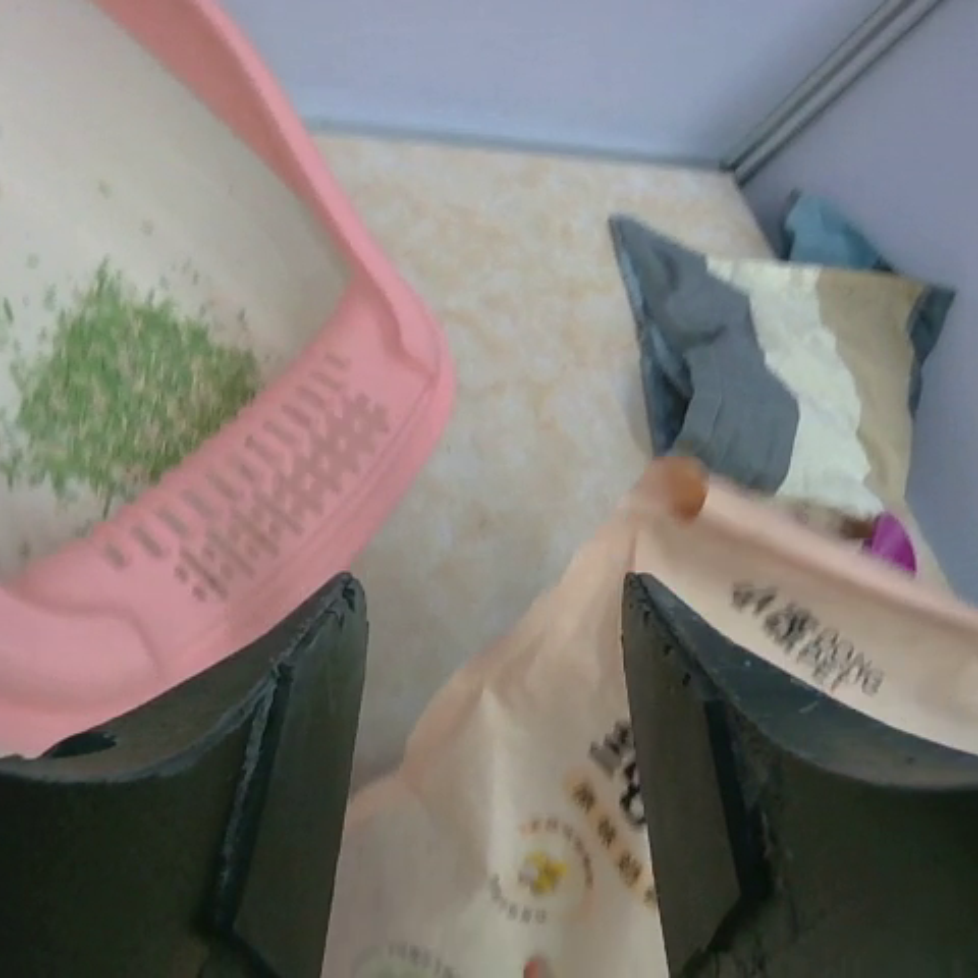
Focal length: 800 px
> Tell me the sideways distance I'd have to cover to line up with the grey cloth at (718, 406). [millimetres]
154 mm right
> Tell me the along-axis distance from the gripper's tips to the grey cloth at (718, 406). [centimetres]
32.3 cm
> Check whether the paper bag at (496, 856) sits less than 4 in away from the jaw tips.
no
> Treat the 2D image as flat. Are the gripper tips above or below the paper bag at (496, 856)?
above
